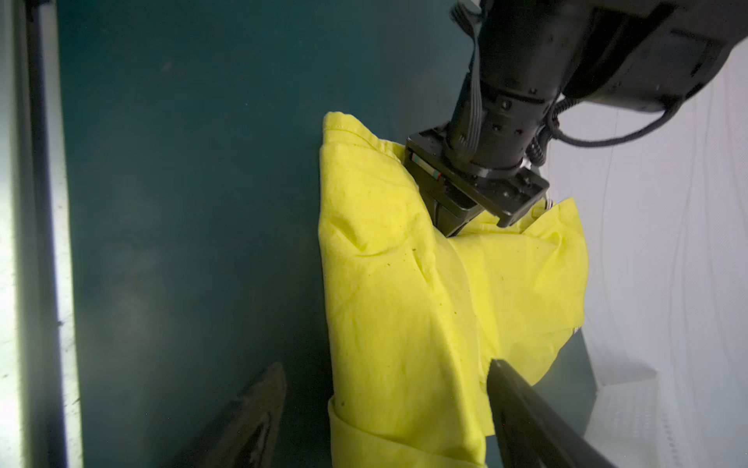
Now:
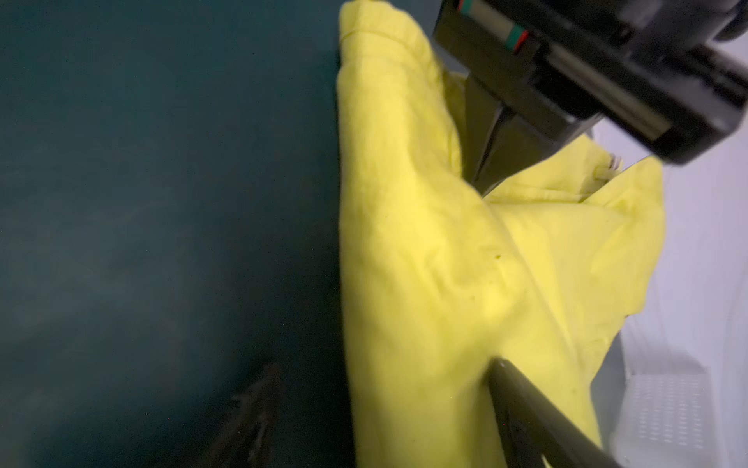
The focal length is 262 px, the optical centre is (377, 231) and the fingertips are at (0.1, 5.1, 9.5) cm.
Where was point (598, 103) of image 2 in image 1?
[474, 202]
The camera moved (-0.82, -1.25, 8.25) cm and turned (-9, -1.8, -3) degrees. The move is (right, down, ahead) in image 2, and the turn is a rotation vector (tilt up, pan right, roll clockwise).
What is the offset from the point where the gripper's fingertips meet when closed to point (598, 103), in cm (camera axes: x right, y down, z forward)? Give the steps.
Match in image 1: (474, 202)
Lens distortion: small
With the camera's turn undone = (474, 202) rotated by (9, 1.8, 3) degrees = (489, 164)
Parallax in x = 489 - 598 = -109 px
Pixels from centre = 489 - 377 = 112 px
Depth = (focal length * move right - pixels from centre * move ahead) / parallax = (262 * (-0.82) - 112 * 8.25) / (-109) = (-214.84 - 924) / (-109) = -1138.84 / (-109) = 10.4 cm
Right of the camera ≈ 8.8 cm
Down from the camera ≈ -4.8 cm
From the fingertips = (right, down, depth) - fingertips = (8.8, -4.8, 10.4) - (0.1, 5.1, 9.5) = (8.7, -9.9, 0.9) cm
Between the fingers? no
